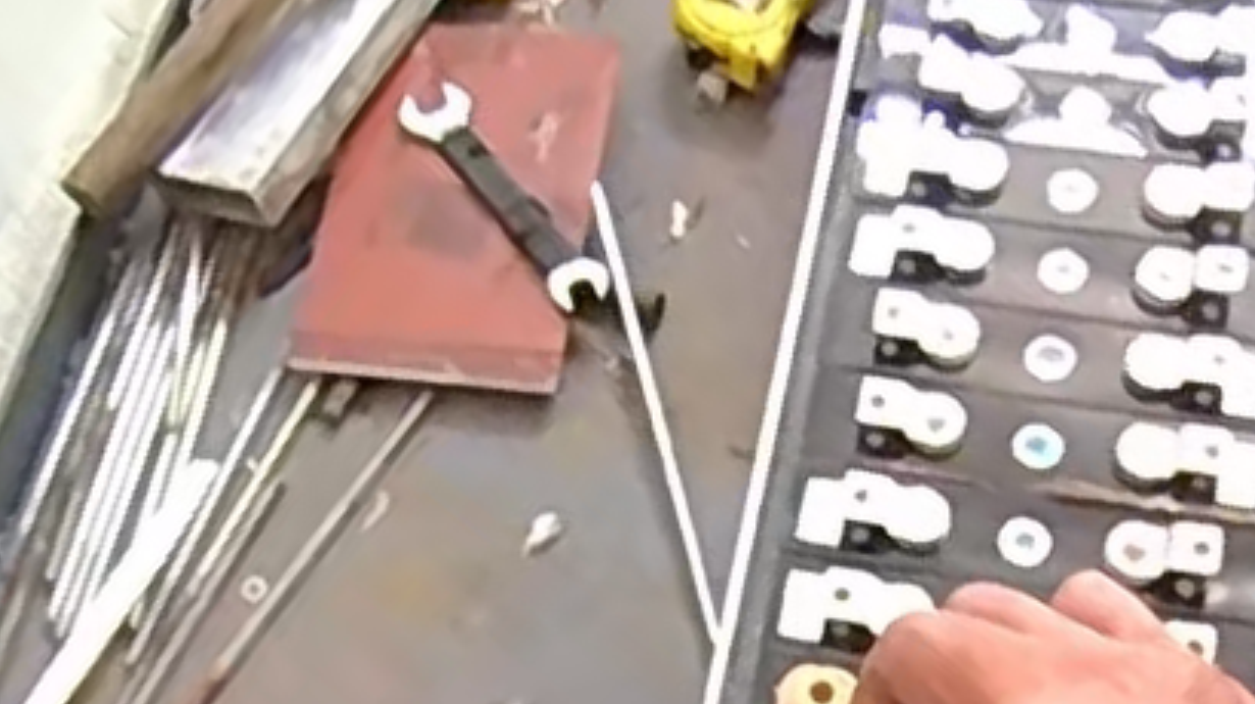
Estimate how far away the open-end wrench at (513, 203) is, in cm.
89.7
